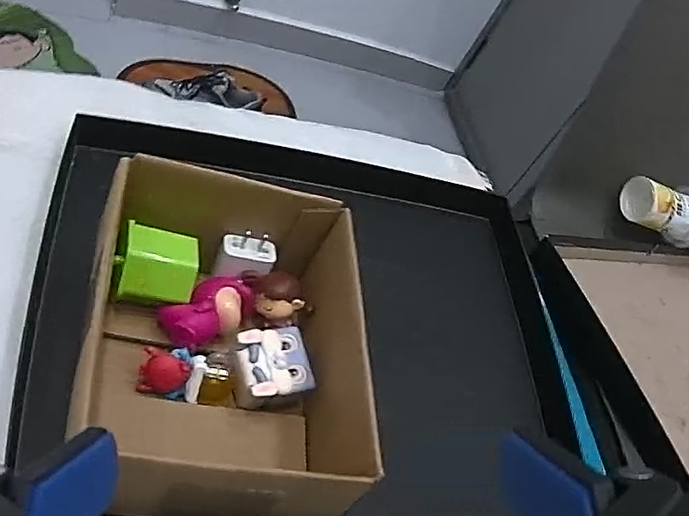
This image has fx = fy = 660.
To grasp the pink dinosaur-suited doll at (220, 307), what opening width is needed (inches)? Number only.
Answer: 1.4
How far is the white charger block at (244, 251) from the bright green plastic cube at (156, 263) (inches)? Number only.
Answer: 2.6
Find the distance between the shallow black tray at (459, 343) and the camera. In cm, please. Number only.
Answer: 54.1
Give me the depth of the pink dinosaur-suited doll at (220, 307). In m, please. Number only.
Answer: 0.423
